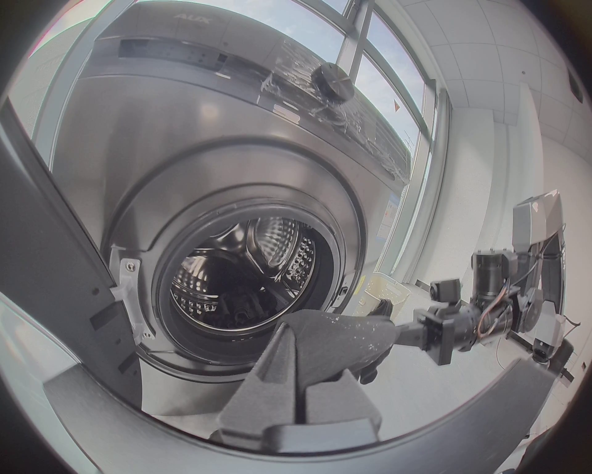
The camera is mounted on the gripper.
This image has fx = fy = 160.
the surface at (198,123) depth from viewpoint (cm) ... 11
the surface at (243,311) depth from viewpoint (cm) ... 38
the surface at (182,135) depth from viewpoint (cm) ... 11
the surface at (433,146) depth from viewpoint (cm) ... 147
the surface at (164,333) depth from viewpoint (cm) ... 16
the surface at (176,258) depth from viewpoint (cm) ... 15
